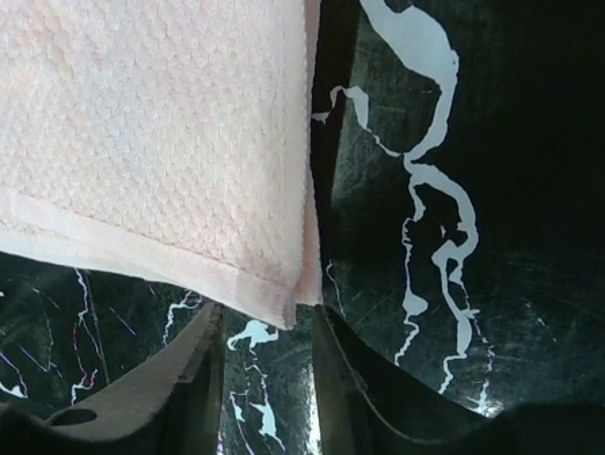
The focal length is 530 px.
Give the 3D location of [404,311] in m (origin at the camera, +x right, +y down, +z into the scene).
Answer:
(0.030, 0.025, 0.156)

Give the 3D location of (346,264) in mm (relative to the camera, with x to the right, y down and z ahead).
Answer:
(13, 11, 157)

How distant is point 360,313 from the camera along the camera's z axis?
0.532 feet

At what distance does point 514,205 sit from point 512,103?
0.081 ft

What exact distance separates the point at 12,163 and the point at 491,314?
169 millimetres

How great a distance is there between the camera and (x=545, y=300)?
13.8 cm

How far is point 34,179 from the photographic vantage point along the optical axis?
0.186 metres

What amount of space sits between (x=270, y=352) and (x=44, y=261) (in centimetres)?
10.0

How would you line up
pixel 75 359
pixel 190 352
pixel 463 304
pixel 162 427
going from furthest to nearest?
pixel 75 359 > pixel 463 304 > pixel 190 352 > pixel 162 427

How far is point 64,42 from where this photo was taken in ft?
0.521

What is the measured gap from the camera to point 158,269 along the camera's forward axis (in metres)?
0.179

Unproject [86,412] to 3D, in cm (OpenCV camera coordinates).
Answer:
(-3.1, 2.7, 7.4)

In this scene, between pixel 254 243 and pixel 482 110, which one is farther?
pixel 254 243

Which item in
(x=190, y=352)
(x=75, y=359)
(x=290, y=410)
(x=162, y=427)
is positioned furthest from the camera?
(x=75, y=359)

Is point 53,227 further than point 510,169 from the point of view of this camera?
Yes

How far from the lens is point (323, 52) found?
13.7cm

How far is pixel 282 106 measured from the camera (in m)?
0.144

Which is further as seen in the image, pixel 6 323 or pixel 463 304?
pixel 6 323

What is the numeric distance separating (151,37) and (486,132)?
0.308 feet

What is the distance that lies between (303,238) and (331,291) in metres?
0.019

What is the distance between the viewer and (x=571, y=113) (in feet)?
0.395

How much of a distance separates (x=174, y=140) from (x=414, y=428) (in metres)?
0.119

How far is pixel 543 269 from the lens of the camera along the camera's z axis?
0.446ft
